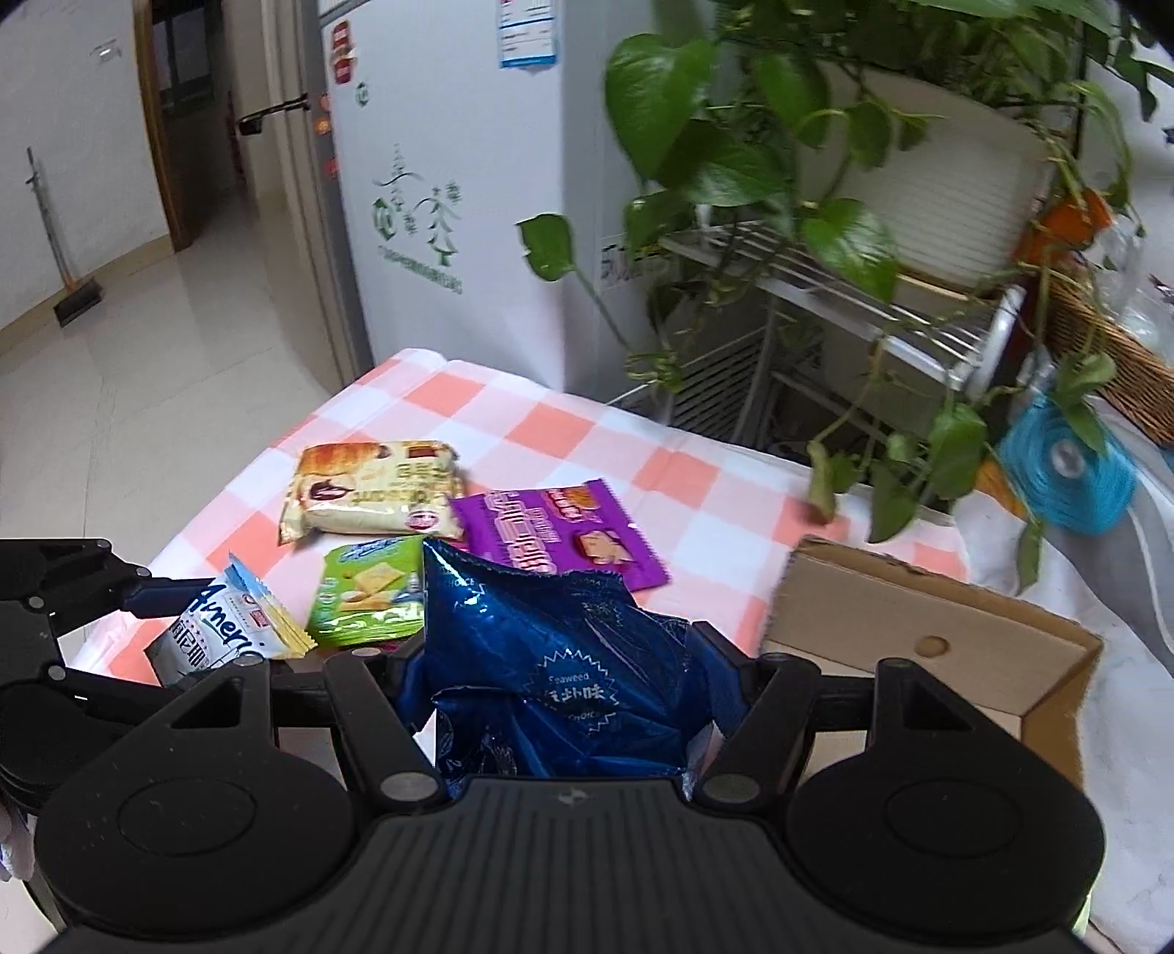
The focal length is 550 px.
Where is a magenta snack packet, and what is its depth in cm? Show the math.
Location: (560, 528)
Edges: (451, 502), (644, 541)
Apparent size = sqrt((644 - 451)^2 + (541 - 502)^2) = 197 px
Physical size: about 11.7 cm
Depth = focal length * physical size / apparent size = 550 * 11.7 / 197 = 32.7 cm
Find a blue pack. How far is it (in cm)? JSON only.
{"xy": [544, 677], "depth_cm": 9.9}
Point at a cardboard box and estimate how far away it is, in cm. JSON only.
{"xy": [850, 607], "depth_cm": 23.6}
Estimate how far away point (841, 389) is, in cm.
55.1
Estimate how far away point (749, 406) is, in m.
0.612
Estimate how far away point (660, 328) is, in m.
0.504
